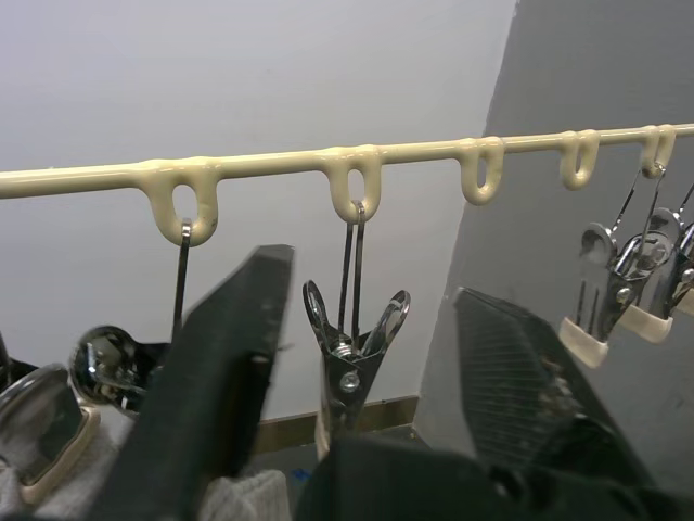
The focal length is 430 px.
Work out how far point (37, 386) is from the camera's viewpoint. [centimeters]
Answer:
11.9 cm.
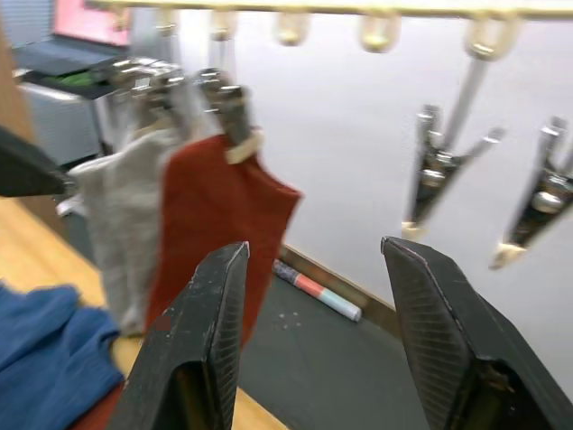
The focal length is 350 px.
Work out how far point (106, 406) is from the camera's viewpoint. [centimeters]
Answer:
25.1 cm.
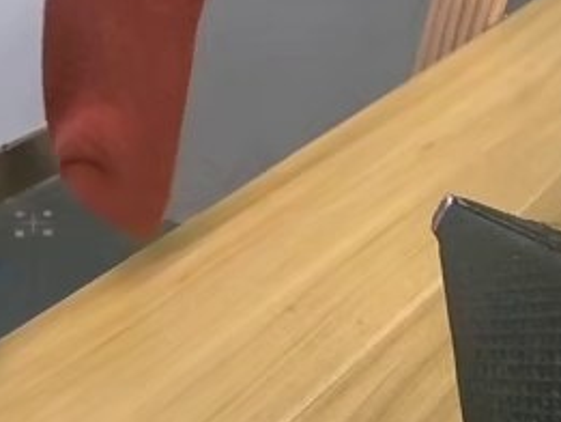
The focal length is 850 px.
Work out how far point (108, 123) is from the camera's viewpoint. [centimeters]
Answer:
31.3 cm.
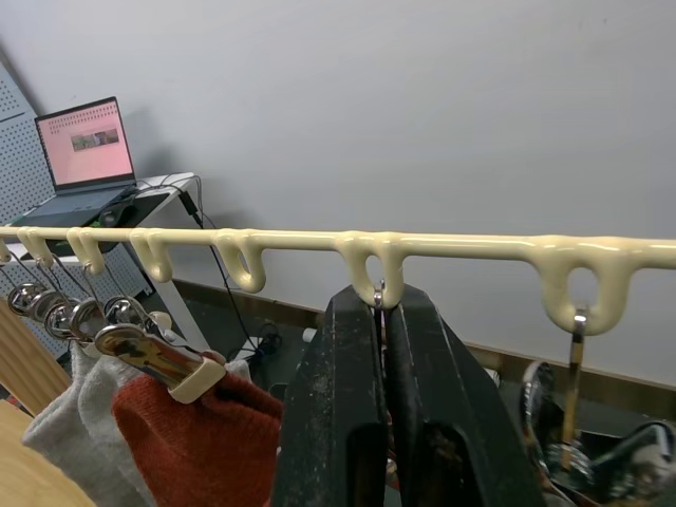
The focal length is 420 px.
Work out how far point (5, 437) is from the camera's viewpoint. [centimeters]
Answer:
41.8 cm.
